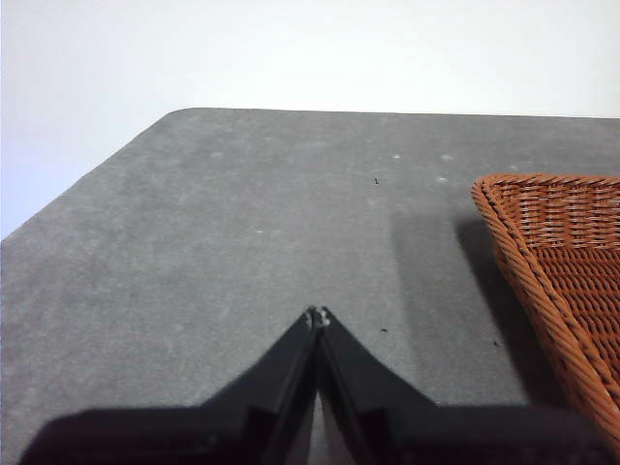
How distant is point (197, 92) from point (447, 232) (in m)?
0.510

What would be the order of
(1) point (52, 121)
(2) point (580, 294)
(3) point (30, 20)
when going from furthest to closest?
(1) point (52, 121) → (3) point (30, 20) → (2) point (580, 294)

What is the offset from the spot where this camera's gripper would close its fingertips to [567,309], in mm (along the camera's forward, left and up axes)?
(94, -128, -12)

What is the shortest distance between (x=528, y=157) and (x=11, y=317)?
0.575 m

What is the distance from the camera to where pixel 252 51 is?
0.699 meters

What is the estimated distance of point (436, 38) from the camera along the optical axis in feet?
2.219

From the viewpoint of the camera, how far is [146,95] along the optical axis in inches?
29.15

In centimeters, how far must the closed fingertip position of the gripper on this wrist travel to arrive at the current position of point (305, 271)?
22.6

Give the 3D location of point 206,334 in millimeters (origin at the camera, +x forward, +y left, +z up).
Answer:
(297, 74, -69)

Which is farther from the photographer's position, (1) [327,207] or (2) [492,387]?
(1) [327,207]

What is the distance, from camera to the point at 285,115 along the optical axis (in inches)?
28.78

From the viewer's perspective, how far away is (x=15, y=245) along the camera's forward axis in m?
0.390

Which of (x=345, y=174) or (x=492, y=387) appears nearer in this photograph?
(x=492, y=387)

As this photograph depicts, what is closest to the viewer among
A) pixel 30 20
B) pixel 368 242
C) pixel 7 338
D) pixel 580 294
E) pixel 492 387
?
pixel 492 387

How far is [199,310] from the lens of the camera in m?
0.318

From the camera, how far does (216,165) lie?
1.793ft

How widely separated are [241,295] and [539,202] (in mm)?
256

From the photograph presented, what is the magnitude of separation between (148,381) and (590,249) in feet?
1.167

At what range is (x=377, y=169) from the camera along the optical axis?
540 millimetres

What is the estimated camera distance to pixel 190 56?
70.7cm

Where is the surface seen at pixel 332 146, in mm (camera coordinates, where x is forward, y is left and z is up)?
(604, -21, 119)

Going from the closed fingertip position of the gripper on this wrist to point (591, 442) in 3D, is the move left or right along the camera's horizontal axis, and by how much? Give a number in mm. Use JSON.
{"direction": "right", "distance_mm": 32}

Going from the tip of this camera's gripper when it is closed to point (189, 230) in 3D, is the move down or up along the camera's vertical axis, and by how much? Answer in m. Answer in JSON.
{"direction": "up", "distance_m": 0.030}

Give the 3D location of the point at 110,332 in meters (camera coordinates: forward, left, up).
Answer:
(0.299, 0.139, -0.067)

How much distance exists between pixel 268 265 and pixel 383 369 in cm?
27.8

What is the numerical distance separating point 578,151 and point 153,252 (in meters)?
0.550

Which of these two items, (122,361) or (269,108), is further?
(269,108)
